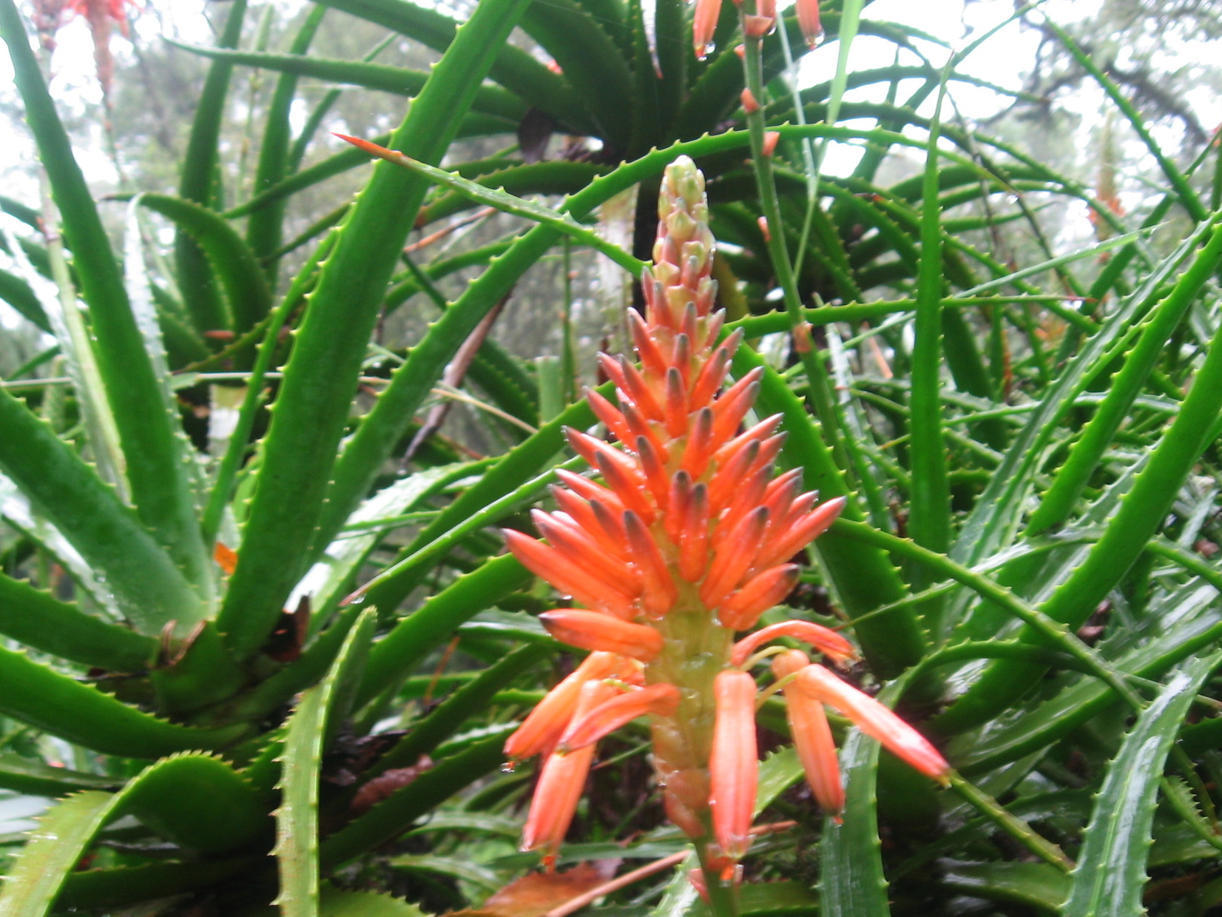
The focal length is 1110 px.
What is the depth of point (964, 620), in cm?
38.8
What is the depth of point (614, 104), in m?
0.658
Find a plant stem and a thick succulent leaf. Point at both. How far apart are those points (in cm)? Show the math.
Plant stem: pixel (781, 246), depth ≈ 31.3 cm
Thick succulent leaf: pixel (362, 75), depth ≈ 64.3 cm
Difference in the image plane ≈ 27.6 cm
Depth difference = 64.3 − 31.3 = 33.0 cm
Straight-line distance = √(difference in the image plane² + depth difference²) = √(27.6² + 33.0²) = 43.0 cm
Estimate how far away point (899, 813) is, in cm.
37.3
